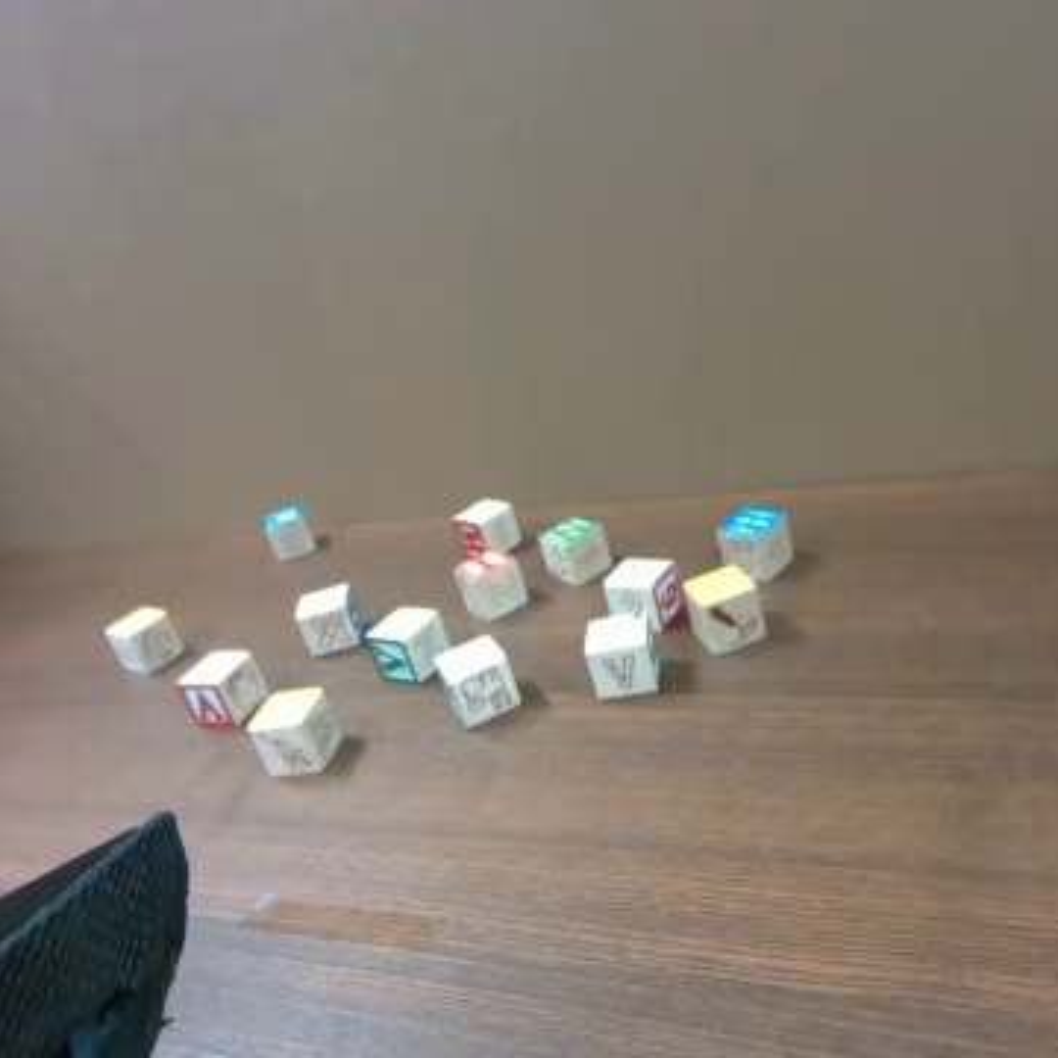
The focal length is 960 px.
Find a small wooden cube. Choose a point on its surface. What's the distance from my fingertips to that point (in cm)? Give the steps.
Where the fingertips would meet: pixel (644, 876), depth ≈ 9.5 cm
Small wooden cube: pixel (292, 724), depth ≈ 45.0 cm
Ahead = object depth − fingertip depth = 45.0 − 9.5 = 35.5 cm
Right of the fingertips ≈ -16.7 cm
Down from the fingertips ≈ 5.9 cm
Distance = √(ahead² + right² + down²) = √(35.5² + (-16.7)² + 5.9²) = 39.7 cm
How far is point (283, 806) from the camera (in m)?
0.44
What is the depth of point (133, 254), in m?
0.71
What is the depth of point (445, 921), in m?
0.35
